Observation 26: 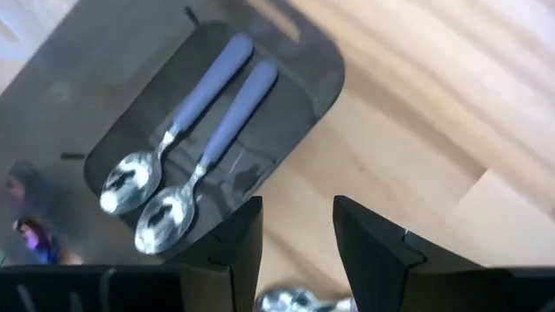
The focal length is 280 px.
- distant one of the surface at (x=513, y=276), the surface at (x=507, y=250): the surface at (x=507, y=250)
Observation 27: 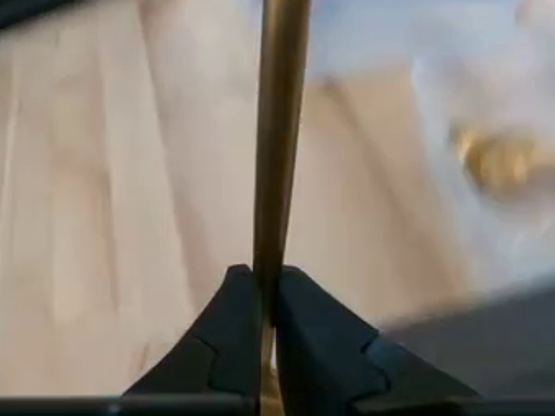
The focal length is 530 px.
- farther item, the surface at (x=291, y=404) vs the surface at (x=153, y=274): the surface at (x=153, y=274)
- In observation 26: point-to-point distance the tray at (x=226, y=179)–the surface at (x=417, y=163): 5.6 in
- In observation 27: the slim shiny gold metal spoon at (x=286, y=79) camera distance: 3.0 in
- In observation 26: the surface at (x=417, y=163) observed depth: 8.2 in
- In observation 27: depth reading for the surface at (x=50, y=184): 15.9 in
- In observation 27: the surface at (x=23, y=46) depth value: 21.0 in
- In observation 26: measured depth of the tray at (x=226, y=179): 8.6 in
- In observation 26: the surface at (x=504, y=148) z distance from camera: 7.9 in
